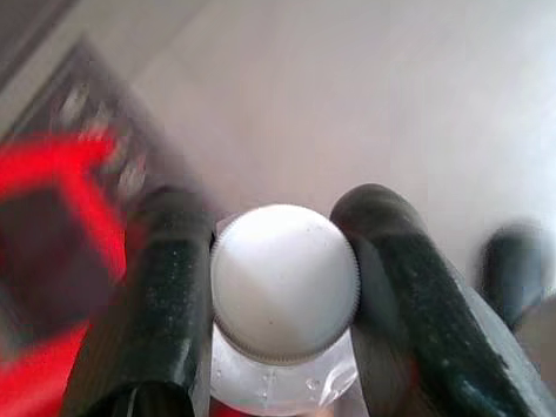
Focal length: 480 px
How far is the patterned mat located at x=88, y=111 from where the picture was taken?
73.9 centimeters.
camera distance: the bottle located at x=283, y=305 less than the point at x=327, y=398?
Yes.
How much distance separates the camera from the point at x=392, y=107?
62.4 centimeters.
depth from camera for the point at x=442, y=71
60.5 centimeters.
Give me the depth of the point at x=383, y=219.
8.2 centimeters.
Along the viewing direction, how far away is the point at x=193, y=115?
70.4 centimeters.
